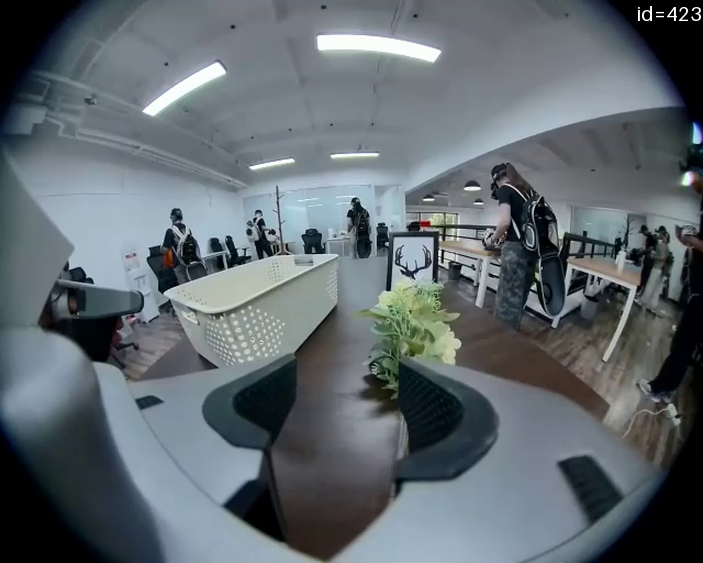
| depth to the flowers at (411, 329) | 0.2 meters. |
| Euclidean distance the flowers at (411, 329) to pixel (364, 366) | 0.1 meters. |
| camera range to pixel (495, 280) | 2.1 meters. |
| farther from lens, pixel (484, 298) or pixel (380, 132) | Pixel (380, 132). |
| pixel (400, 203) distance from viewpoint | 4.8 meters. |
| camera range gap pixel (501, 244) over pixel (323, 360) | 0.9 meters. |
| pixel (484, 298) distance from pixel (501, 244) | 1.2 meters. |
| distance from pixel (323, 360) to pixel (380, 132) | 5.2 meters. |
